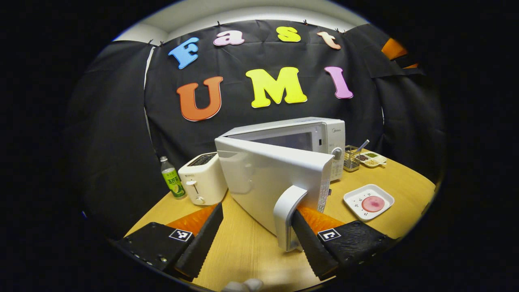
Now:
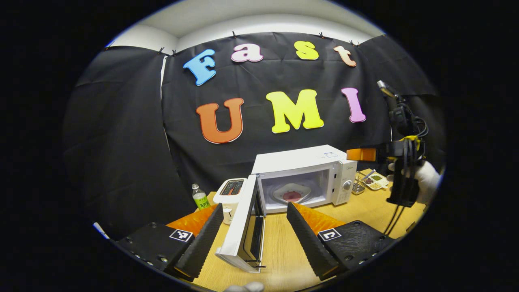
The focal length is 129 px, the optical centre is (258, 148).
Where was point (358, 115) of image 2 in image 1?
[344, 92]
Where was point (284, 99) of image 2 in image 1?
[264, 76]
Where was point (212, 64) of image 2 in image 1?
[195, 49]
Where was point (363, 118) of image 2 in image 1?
[350, 95]
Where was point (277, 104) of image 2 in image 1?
[257, 80]
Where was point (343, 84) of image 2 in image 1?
[327, 64]
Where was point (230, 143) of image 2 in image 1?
[209, 120]
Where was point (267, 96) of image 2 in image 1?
[247, 73]
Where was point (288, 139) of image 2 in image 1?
[269, 114]
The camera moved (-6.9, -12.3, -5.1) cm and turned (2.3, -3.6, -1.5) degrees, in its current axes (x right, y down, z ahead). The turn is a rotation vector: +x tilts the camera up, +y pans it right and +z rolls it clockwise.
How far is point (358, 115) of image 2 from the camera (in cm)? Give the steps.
Match in image 1: (344, 92)
Lens distortion: too large to triangulate
Depth by eye ~ 69.3 cm
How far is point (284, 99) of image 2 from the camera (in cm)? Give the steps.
Match in image 1: (264, 76)
Lens distortion: too large to triangulate
Depth by eye ~ 73.7 cm
